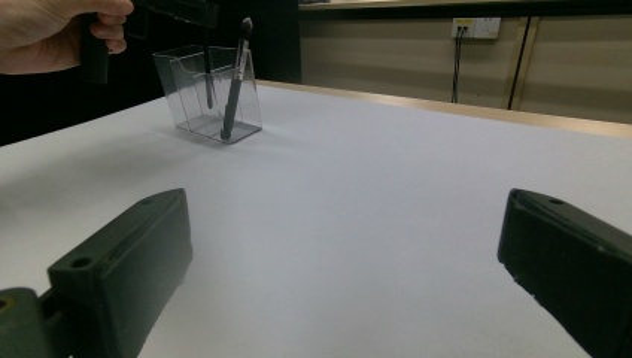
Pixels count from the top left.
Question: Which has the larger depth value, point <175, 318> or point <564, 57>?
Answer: point <564, 57>

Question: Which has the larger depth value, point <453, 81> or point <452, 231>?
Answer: point <453, 81>

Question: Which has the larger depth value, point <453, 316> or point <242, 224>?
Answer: point <242, 224>

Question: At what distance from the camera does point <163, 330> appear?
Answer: ~18.5 centimeters

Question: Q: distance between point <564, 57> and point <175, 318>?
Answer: ~151.5 centimeters

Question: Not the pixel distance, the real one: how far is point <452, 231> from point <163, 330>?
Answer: ~19.7 centimeters

